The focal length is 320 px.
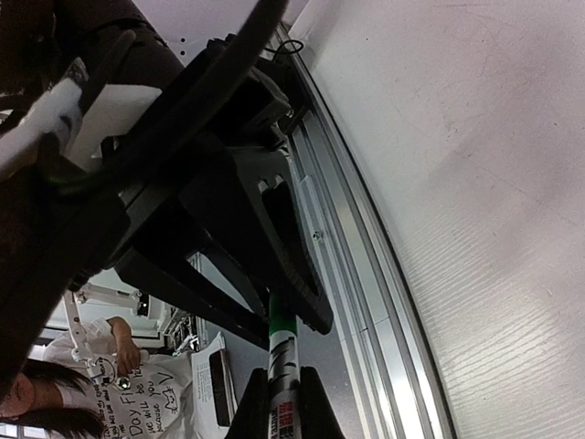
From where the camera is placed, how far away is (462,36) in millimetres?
230

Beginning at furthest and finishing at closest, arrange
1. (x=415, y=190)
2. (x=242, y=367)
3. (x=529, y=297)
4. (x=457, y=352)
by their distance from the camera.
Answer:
(x=242, y=367) → (x=415, y=190) → (x=457, y=352) → (x=529, y=297)

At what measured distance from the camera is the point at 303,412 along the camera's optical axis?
0.234ft

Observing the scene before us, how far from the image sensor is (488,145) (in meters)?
0.21

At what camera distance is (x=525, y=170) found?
18.2 centimetres

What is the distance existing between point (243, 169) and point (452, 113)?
8.78 inches

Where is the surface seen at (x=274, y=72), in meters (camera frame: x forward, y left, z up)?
(0.462, 0.018, 0.234)

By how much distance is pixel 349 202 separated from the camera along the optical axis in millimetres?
335

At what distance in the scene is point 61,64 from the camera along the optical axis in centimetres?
10.2

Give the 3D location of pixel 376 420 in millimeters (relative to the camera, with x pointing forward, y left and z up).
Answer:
(246, -84, -185)

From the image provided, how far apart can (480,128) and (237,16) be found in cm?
53.3

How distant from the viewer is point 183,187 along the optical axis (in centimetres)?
9.8

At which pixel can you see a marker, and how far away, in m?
(284,361), 0.096 m

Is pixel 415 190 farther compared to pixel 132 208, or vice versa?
pixel 415 190

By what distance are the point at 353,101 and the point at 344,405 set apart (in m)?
0.36

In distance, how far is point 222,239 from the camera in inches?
4.03

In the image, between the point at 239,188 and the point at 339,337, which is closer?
the point at 239,188

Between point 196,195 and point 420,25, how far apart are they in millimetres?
323
